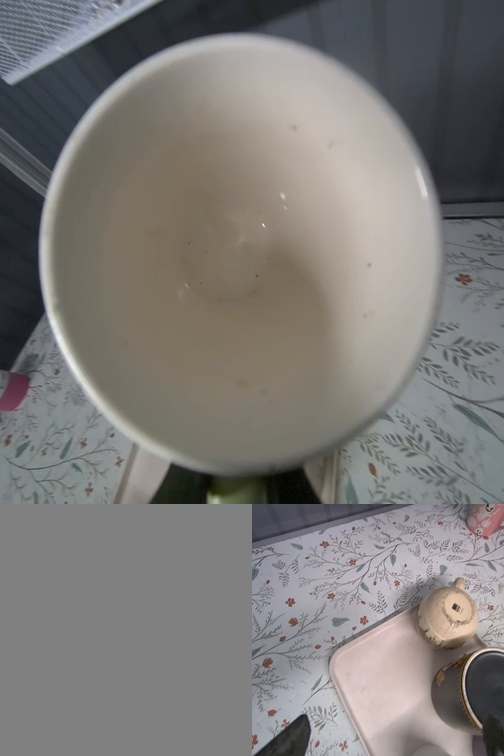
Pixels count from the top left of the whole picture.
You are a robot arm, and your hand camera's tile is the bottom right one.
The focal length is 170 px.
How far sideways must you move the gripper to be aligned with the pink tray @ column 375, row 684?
About 33 mm left, I think.
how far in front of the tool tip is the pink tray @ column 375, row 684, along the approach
159 mm in the pointing direction.
